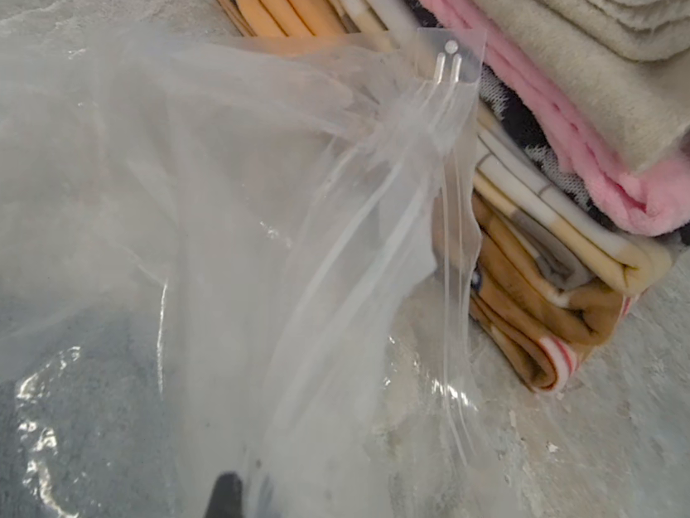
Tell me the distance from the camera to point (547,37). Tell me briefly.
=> 0.376 m or so.
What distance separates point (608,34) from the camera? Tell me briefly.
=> Approximately 0.360 m.
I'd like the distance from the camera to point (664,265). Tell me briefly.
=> Approximately 0.414 m.
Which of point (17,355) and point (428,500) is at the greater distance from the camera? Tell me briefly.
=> Farther: point (428,500)
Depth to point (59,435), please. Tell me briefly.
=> About 0.254 m.
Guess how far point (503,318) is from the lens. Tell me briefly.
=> Maybe 0.420 m.
